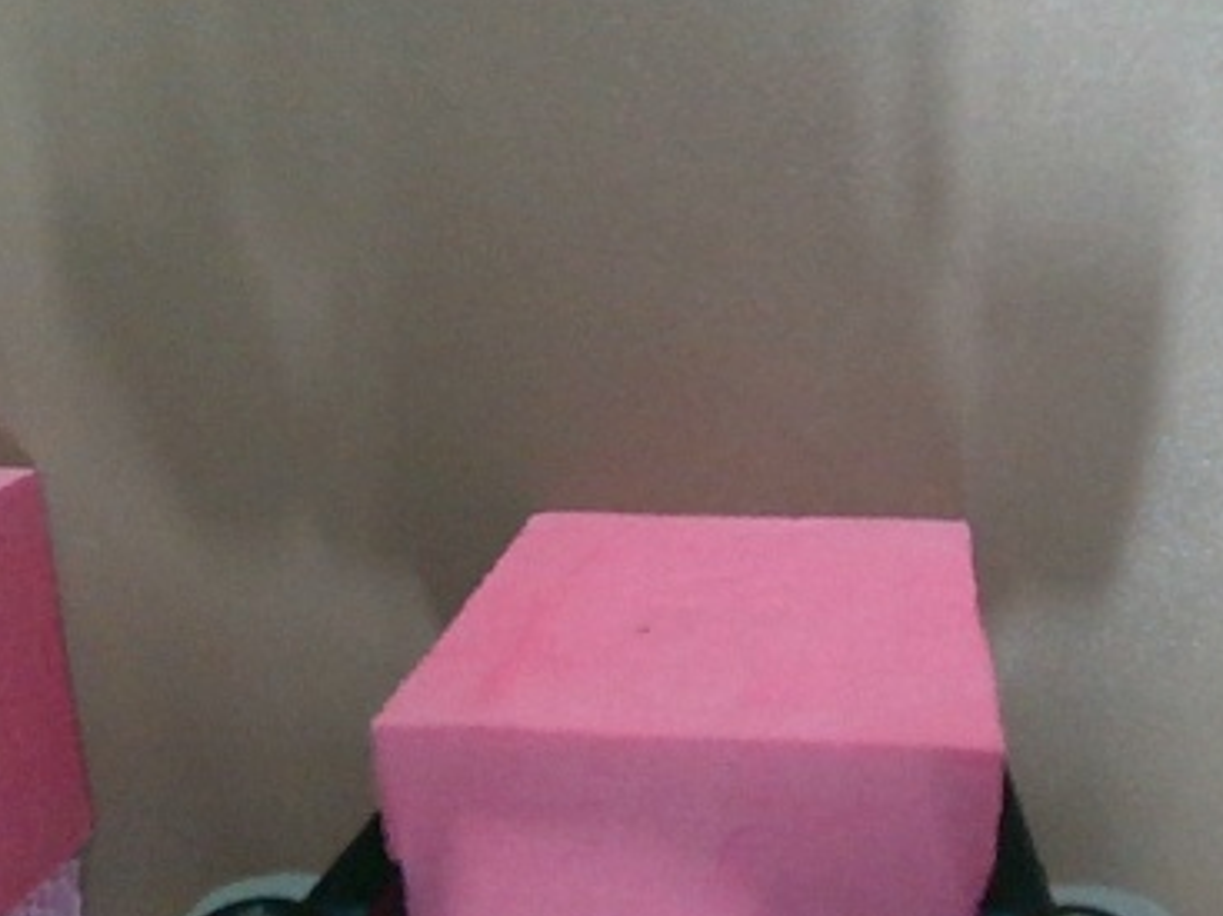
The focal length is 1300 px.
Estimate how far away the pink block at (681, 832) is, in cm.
12.2
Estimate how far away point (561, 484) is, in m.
0.18
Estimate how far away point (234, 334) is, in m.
0.18
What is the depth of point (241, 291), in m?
0.17
